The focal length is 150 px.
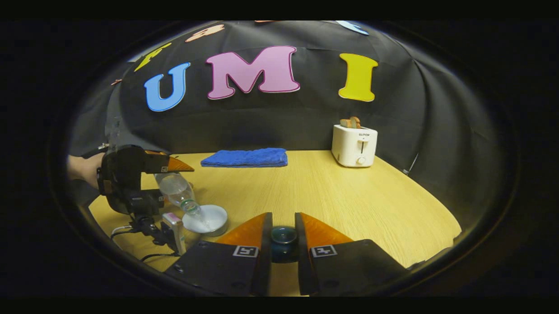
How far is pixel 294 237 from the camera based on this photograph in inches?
3.96

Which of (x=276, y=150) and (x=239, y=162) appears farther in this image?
(x=276, y=150)

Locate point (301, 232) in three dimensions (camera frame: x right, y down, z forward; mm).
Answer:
(17, 67, 98)

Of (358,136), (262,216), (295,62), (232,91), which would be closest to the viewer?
(262,216)

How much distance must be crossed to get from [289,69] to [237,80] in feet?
0.774

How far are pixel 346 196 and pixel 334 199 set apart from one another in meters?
0.033

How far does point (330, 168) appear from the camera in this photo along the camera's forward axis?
50.8cm

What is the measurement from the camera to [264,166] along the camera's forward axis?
568 millimetres

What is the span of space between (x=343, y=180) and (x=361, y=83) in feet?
1.670

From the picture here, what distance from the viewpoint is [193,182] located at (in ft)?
1.480

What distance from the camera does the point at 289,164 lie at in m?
0.569

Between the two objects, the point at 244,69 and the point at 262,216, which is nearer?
the point at 262,216

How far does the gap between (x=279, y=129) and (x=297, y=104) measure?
159 mm

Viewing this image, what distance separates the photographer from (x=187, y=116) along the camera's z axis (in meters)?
0.636

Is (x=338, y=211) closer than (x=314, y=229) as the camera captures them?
No

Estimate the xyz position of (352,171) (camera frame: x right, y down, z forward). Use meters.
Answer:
(0.261, 0.056, 0.468)

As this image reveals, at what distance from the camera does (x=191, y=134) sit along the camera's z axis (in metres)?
0.693

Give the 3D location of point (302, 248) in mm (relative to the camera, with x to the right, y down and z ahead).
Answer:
(14, 66, 75)

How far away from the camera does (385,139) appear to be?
24.02 inches

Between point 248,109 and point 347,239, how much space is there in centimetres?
65.9

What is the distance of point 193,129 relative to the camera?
677 millimetres

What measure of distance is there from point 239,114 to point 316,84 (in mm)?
381

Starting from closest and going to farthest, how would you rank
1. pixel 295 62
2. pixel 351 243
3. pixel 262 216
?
pixel 351 243, pixel 262 216, pixel 295 62
